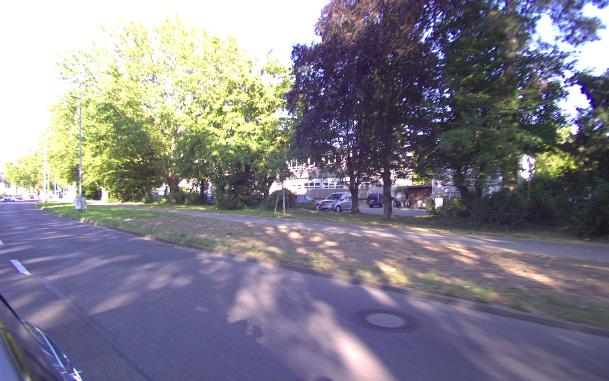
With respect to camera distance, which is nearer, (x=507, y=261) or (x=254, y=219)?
(x=507, y=261)

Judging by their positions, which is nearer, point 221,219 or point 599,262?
point 599,262

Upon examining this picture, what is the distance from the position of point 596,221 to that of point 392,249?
6.78 meters

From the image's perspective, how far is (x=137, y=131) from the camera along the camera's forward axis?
2557cm

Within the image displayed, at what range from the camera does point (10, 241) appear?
39.9 feet

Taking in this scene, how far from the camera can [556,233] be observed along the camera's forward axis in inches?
540

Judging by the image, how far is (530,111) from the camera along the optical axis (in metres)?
13.2

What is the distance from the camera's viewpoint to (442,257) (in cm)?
891

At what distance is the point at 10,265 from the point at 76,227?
11.9 meters

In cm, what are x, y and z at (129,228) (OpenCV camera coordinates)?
(-935, 207, 1735)

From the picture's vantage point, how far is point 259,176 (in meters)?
29.0

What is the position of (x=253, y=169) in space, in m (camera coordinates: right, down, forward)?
(-4.23, -1.76, 29.17)

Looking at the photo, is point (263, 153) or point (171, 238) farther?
point (263, 153)

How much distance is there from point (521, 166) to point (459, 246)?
3.79 m

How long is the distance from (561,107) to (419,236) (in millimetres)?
8379

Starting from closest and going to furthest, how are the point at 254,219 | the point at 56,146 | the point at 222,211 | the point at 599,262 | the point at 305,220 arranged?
1. the point at 599,262
2. the point at 305,220
3. the point at 254,219
4. the point at 222,211
5. the point at 56,146

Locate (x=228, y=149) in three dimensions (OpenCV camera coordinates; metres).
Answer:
(-6.26, -3.45, 27.90)

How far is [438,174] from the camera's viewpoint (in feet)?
60.1

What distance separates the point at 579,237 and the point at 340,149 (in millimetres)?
12141

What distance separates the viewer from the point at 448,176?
16.2m

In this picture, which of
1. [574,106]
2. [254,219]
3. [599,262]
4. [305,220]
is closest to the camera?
[599,262]

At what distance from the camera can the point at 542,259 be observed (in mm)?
8350

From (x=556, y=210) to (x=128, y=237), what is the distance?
1678 centimetres
